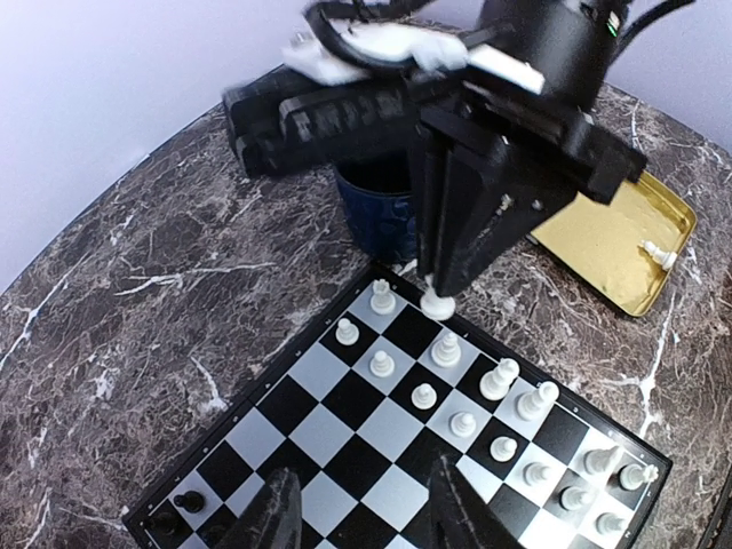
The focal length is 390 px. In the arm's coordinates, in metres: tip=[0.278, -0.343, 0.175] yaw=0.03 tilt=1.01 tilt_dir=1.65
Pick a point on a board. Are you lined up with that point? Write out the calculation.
Board: pixel (318, 416)
Where the gripper would land if it went straight down: (384, 497)
Error right in the image ≈ -0.041 m
Error up in the image ≈ 0.054 m
Image right, in the arm's axes = (cos(yaw), sin(yaw)) = (cos(0.03), sin(0.03)) = (1.000, 0.030)
Image up, in the arm's axes = (-sin(yaw), cos(yaw)) = (-0.030, 1.000)
Move = error right × image right + error up × image up = -0.041 × (1.000, 0.030) + 0.054 × (-0.030, 1.000) = (-0.043, 0.053) m
New position = tip + move = (0.278, -0.343) + (-0.043, 0.053) = (0.235, -0.290) m
Length of the move = √((-0.043)² + 0.053²) = 0.068 m
Lined up (within 0.02 m)? 0.068 ≥ 0.02, so no
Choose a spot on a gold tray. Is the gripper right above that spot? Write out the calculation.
Gold tray: pixel (593, 237)
Where the gripper would land if it went straight down: (384, 497)
Error right in the image ≈ 0.199 m
Error up in the image ≈ 0.195 m
Image right, in the arm's axes = (cos(yaw), sin(yaw)) = (cos(0.03), sin(0.03)) = (1.000, 0.030)
Image up, in the arm's axes = (-sin(yaw), cos(yaw)) = (-0.030, 1.000)
Move = error right × image right + error up × image up = 0.199 × (1.000, 0.030) + 0.195 × (-0.030, 1.000) = (0.193, 0.201) m
New position = tip + move = (0.278, -0.343) + (0.193, 0.201) = (0.471, -0.142) m
Length of the move = √(0.193² + 0.201²) = 0.279 m
Lined up (within 0.02 m)? 0.279 ≥ 0.02, so no
